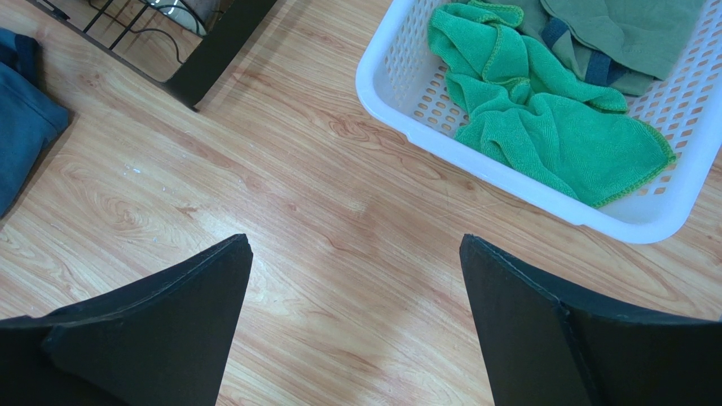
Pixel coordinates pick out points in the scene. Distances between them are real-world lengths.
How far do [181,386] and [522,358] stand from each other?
3.46 inches

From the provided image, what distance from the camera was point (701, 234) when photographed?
353mm

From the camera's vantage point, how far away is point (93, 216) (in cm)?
38.4

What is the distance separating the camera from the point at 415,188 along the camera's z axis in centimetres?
37.4

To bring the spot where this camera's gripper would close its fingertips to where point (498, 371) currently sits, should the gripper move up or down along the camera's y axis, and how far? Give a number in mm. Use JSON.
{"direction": "down", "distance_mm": 35}

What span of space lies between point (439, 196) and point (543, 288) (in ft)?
0.943

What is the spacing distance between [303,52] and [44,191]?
12.61 inches

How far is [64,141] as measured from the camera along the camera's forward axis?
0.399 m

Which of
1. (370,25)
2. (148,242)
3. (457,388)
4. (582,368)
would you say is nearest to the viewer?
(582,368)

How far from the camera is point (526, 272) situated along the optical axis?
0.329 ft

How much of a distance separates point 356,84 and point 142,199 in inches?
10.44

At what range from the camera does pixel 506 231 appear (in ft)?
1.190

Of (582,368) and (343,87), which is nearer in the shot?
(582,368)

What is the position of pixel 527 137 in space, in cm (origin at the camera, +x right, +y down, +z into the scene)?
(13.9, -5.2, 29.4)

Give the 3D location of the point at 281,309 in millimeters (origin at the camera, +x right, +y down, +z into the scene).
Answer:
(-75, 107, 360)

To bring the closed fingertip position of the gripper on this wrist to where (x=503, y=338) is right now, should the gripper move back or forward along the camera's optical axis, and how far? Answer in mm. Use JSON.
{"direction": "back", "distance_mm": 44}

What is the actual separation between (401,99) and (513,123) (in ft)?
0.370

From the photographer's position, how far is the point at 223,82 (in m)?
0.402

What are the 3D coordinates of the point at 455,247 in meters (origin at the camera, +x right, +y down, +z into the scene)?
(0.099, 0.045, 0.362)

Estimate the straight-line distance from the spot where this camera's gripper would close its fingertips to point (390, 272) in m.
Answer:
0.221

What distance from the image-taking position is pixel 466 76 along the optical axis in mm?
350

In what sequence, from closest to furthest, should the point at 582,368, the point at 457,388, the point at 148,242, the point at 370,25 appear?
the point at 582,368, the point at 457,388, the point at 148,242, the point at 370,25

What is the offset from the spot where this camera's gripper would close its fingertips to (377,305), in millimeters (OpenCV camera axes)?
(21, 85, 207)

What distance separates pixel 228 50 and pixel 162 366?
354 millimetres

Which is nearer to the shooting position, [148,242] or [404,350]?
[404,350]

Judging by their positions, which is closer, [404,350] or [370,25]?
[404,350]

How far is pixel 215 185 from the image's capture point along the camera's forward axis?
0.384m
